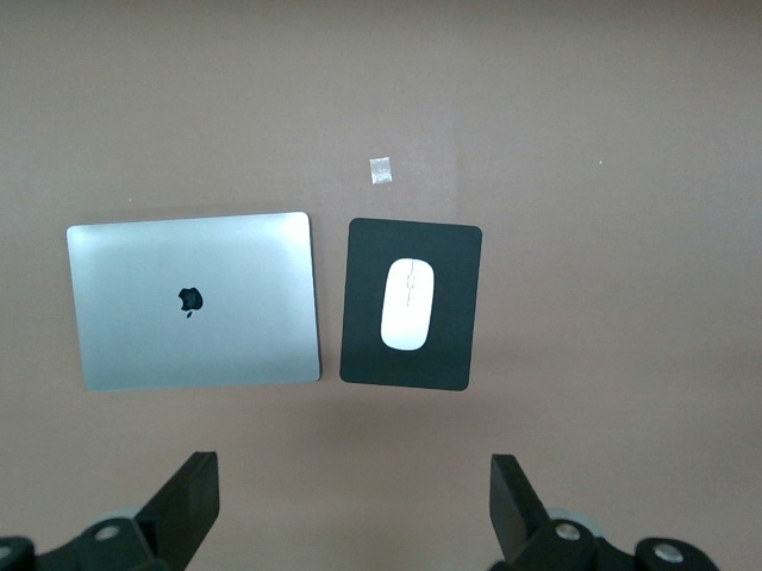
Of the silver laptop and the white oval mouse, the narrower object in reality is the white oval mouse.
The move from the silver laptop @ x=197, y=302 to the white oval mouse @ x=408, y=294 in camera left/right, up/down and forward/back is 26 centimeters to the right, 1 centimeter up and 0 centimeters forward.
